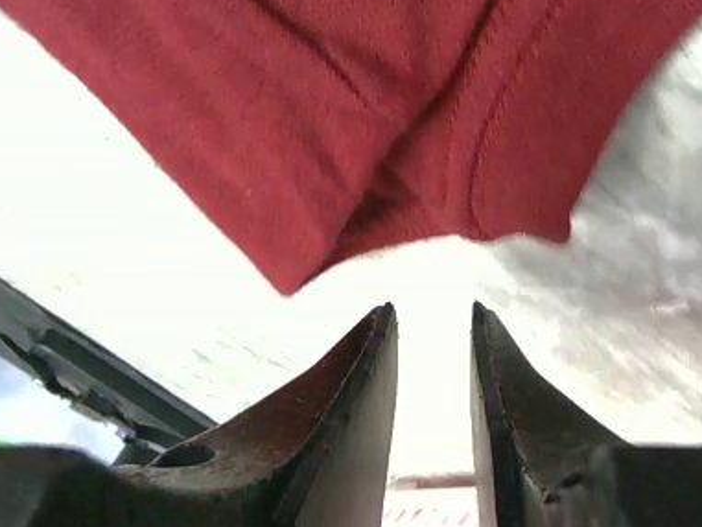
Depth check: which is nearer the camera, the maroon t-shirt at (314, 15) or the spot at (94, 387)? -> It looks like the maroon t-shirt at (314, 15) is nearer.
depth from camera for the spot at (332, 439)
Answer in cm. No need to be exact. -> 9 centimetres from the camera.
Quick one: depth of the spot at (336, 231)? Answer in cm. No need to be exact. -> 15 centimetres.
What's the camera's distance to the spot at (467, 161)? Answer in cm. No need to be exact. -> I'd estimate 12 centimetres.
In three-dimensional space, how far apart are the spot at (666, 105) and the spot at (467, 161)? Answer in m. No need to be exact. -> Just about 0.03 metres.
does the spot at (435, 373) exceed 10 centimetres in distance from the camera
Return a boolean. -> true
